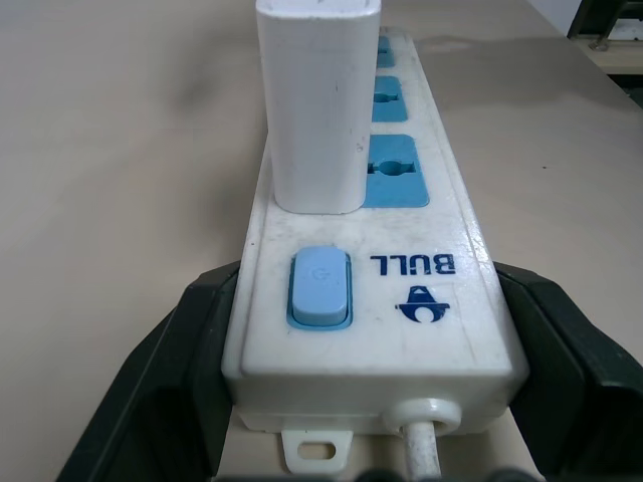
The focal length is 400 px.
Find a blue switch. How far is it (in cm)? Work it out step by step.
Pixel: (319, 276)
Edge pixels: (290, 288), (350, 288)
Size in pixels = 350 − 290 = 60 px
Physical size ≈ 1.2 cm
Depth = focal length × physical size / size in pixels = 400 × 1.2 / 60 = 8.0 cm
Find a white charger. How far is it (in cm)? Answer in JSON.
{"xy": [372, 326], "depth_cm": 7.7}
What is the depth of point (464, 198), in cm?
10.4
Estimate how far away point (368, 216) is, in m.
0.097
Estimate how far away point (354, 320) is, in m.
0.078
